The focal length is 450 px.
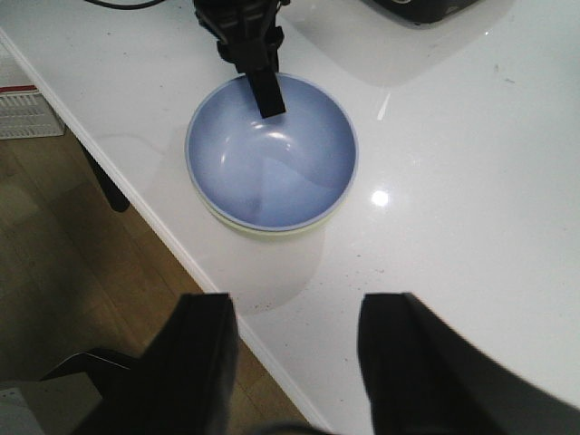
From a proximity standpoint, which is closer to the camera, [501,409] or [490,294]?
[501,409]

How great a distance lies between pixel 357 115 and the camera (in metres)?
0.463

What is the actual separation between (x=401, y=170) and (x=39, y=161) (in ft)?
4.050

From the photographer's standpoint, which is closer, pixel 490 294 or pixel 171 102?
pixel 490 294

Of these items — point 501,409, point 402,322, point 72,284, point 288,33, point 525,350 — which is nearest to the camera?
point 501,409

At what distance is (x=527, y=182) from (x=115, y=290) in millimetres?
1018

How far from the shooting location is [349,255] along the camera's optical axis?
38.6cm

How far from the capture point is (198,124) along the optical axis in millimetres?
351

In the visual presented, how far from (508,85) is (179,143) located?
362mm

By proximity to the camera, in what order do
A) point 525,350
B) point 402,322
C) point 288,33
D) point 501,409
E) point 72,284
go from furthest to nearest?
point 72,284, point 288,33, point 525,350, point 402,322, point 501,409

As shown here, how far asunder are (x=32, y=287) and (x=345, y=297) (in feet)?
3.467

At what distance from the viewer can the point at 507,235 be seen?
0.405 m

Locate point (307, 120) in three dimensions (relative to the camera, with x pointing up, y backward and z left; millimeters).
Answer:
(76, -389, -18)

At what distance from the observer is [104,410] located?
0.244ft

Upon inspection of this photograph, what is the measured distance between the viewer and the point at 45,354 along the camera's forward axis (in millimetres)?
1074

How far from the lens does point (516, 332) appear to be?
36.3 cm

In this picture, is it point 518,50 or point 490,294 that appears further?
point 518,50

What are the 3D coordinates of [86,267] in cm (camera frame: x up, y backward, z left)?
(-16.0, -118.3, 52.8)

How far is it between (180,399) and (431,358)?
0.151 ft

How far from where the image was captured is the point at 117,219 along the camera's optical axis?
1253mm

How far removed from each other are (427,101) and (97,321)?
97.7 cm

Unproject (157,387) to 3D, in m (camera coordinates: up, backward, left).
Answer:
(-0.032, -0.079, 0.023)

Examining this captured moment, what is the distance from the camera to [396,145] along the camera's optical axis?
0.447 m
